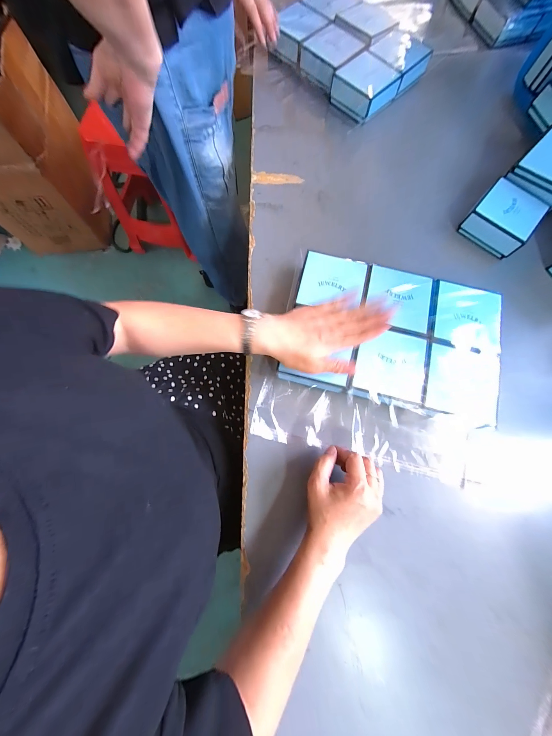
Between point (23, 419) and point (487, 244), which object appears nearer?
point (23, 419)

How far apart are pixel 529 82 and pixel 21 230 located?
1.866 m

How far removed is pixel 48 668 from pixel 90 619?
0.058 feet

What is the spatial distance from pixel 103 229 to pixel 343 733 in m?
1.859

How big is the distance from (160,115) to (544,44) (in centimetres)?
78.4

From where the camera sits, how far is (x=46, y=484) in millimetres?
140

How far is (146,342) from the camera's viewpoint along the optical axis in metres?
0.316

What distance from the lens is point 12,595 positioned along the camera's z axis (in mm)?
106

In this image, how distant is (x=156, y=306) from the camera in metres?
0.323

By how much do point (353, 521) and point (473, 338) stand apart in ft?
1.008

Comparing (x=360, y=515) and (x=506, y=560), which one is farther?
(x=506, y=560)

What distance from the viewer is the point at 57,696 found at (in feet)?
0.334

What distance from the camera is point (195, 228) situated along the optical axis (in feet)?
2.264

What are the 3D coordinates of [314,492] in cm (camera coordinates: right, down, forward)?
(4.4, 14.3, 29.2)

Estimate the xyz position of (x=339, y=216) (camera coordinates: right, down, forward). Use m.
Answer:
(0.127, -0.303, 0.510)

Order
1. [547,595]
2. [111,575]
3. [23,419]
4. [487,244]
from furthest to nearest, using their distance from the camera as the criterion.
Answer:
[487,244]
[547,595]
[23,419]
[111,575]

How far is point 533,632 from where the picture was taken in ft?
1.023

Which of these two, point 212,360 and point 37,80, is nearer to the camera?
point 212,360

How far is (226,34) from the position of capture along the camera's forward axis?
42.0 centimetres

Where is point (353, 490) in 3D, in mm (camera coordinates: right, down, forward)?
(85, 135, 280)

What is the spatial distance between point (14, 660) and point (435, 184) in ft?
2.443

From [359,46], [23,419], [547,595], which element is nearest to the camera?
[23,419]

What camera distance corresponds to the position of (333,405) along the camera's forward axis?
391 mm
